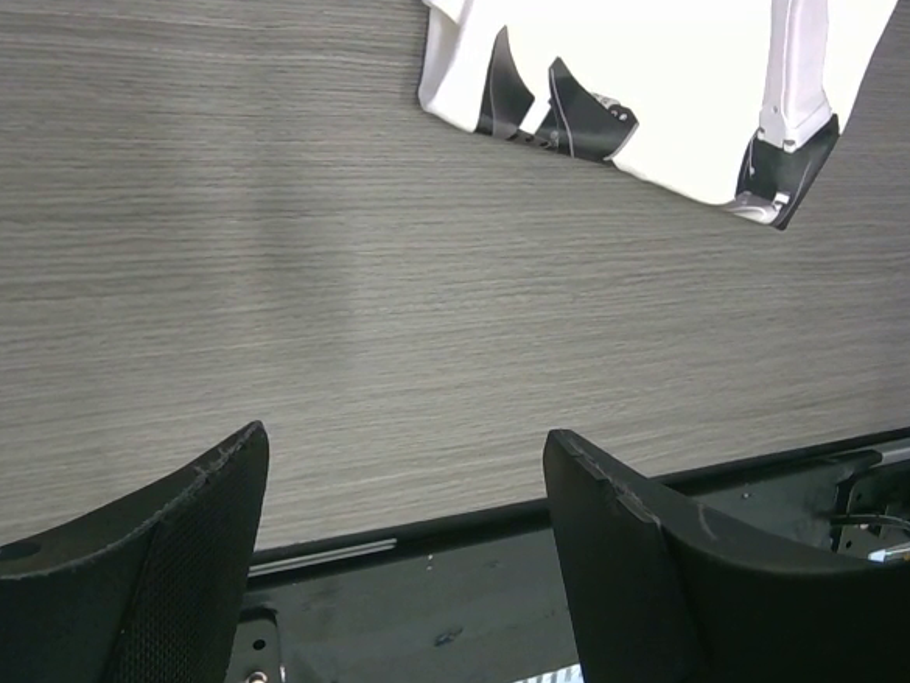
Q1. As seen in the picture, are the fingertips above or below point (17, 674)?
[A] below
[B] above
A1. [B]

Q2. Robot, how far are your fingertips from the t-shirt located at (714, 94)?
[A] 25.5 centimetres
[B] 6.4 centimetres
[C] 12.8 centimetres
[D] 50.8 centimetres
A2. [A]

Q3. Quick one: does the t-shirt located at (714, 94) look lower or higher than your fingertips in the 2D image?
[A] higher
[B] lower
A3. [A]

